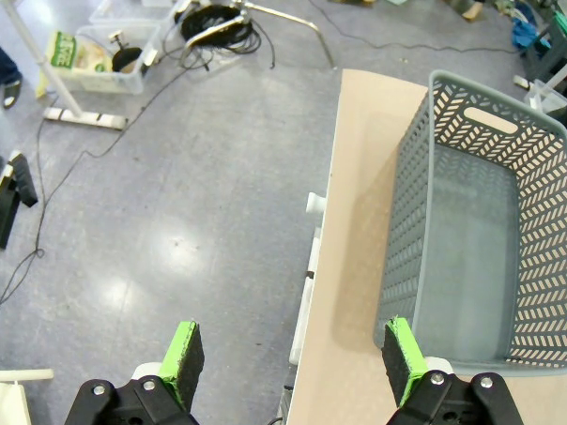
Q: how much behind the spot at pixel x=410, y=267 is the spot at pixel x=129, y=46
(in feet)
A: 4.0 ft
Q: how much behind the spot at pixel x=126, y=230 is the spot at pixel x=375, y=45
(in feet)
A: 1.3 ft
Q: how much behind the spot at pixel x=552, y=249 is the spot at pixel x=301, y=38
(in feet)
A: 4.2 ft
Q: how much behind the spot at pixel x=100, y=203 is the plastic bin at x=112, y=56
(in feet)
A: 0.8 ft
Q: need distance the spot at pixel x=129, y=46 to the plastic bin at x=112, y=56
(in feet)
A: 0.3 ft
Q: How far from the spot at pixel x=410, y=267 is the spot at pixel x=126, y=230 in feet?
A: 3.9 ft
